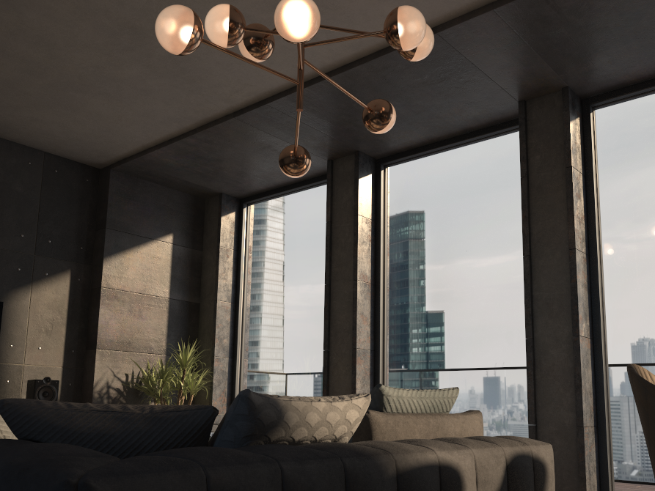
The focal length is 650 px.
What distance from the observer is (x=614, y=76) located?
4625 mm

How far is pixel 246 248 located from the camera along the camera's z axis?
7211 millimetres

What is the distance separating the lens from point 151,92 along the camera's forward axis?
5.09 metres

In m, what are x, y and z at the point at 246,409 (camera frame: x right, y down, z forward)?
(-0.20, 0.40, 1.54)

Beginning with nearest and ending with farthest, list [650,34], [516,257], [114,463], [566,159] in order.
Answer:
[114,463] < [650,34] < [566,159] < [516,257]

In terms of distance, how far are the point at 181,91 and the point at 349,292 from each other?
2169 mm

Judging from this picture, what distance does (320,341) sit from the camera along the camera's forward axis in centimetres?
622

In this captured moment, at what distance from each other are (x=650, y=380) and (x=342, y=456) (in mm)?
1026

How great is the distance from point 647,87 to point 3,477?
4.75 metres

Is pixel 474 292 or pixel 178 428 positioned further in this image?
pixel 474 292

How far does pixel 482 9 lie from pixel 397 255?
7.88ft

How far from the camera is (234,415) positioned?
1559 mm

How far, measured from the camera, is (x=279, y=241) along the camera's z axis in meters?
6.88

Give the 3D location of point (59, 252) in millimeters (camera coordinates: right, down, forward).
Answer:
(-2569, 70, 6212)

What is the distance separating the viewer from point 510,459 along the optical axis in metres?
2.12

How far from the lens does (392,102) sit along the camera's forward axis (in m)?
5.07

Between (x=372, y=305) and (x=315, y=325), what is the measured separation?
2.53 ft

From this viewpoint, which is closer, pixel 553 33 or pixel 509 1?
pixel 509 1

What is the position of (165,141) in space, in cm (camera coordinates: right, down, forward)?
(-147, -94, 599)

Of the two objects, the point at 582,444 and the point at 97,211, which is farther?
the point at 97,211

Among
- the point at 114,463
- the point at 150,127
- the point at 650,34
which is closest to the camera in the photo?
the point at 114,463

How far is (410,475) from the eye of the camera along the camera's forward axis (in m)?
1.68

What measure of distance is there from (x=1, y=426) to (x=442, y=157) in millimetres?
4387
